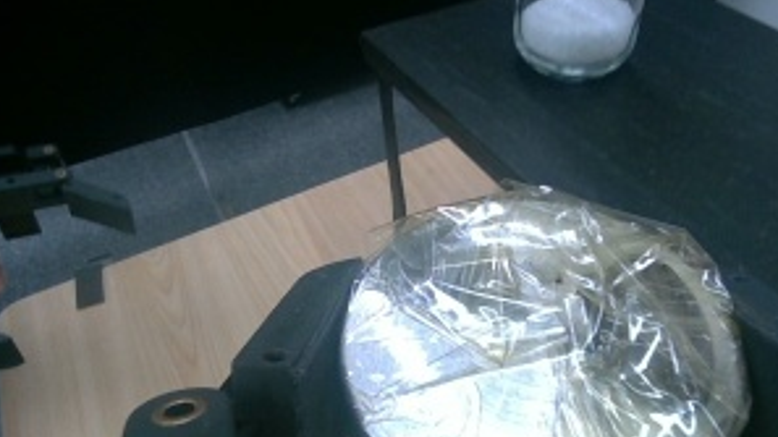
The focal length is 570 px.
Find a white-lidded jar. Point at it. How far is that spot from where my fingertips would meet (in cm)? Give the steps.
Where the fingertips would meet: at (516, 296), depth ≈ 11.2 cm
White-lidded jar: at (577, 6), depth ≈ 25.5 cm
Ahead = object depth - fingertip depth = 25.5 - 11.2 = 14.3 cm
Right of the fingertips ≈ 3.9 cm
Down from the fingertips ≈ -12.1 cm
Straight-line distance = sqrt(ahead^2 + right^2 + down^2) = sqrt(14.3^2 + 3.9^2 + (-12.1)^2) = 19.1 cm
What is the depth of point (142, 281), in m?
0.57
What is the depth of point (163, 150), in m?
1.70
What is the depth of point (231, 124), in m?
1.78
